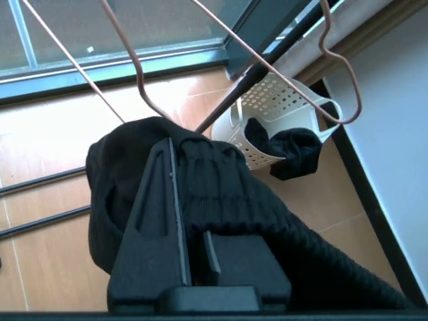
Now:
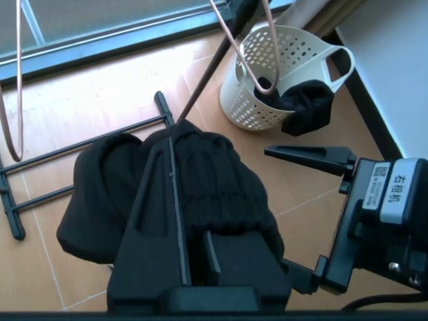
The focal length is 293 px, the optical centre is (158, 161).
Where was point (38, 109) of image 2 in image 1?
[27, 133]
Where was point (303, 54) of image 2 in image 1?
[294, 101]
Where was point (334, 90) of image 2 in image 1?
[322, 140]
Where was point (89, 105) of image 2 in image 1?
[80, 132]
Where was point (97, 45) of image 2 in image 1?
[93, 73]
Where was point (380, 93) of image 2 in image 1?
[361, 143]
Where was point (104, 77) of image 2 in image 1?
[98, 105]
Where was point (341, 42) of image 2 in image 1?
[329, 94]
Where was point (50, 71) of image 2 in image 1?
[43, 95]
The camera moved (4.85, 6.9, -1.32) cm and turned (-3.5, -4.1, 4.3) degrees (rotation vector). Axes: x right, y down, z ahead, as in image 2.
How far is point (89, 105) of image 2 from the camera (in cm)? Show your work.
Match in image 1: (80, 132)
Lens distortion: small
Corrected for the turn = (80, 132) rotated by (3.5, 4.1, -4.3) degrees = (99, 120)
Parallax in y = 120 - 105 = 15 px
Pixels from centre = 120 - 161 = -41 px
Depth = (focal length * move down - pixels from centre * move ahead) / parallax = (293 * 6.9 - (-41) * (-1.32)) / 15 = (2021.7 - 54.12) / 15 = 1967.58 / 15 = 131.2 cm
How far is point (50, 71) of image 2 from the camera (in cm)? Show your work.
Match in image 1: (43, 95)
Lens distortion: small
Corrected for the turn = (43, 95) rotated by (3.5, 4.1, -4.3) degrees = (60, 86)
Parallax in y = 86 - 71 = 15 px
Pixels from centre = 86 - 161 = -75 px
Depth = (focal length * move down - pixels from centre * move ahead) / parallax = (293 * 6.9 - (-75) * (-1.32)) / 15 = (2021.7 - 99) / 15 = 1922.7 / 15 = 128.2 cm
